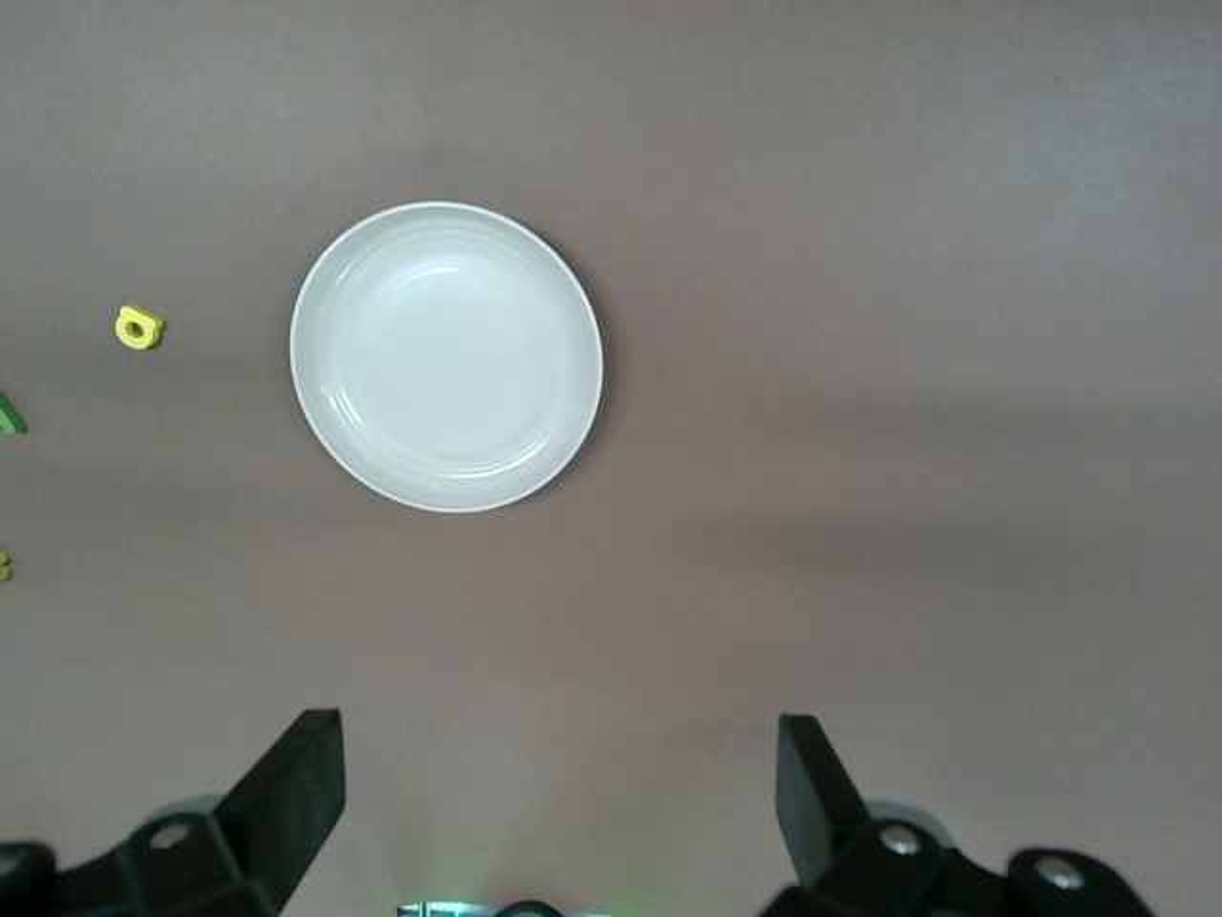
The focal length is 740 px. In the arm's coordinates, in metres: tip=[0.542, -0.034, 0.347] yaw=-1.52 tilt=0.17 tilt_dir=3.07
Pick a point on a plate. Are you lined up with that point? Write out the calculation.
Plate: at (447, 348)
Going straight down, the gripper lands at: (605, 405)
Gap right in the picture ≈ -0.103 m
Gap up in the picture ≈ 0.039 m
Picture right, in the arm's axes = (cos(yaw), sin(yaw)) = (cos(-1.52), sin(-1.52)) = (0.051, -0.999)
Picture up, in the arm's axes = (-sin(yaw), cos(yaw)) = (0.999, 0.051)
Move = gap right * picture right + gap up * picture up = -0.103 * (0.051, -0.999) + 0.039 * (0.999, 0.051) = (0.034, 0.105) m
Goal = tip + move = (0.542, -0.034) + (0.034, 0.105) = (0.576, 0.071) m
Length of the move = sqrt(0.034^2 + 0.105^2) = 0.110 m
Lined up (within 0.02 m)? 0.110 >= 0.02, so no
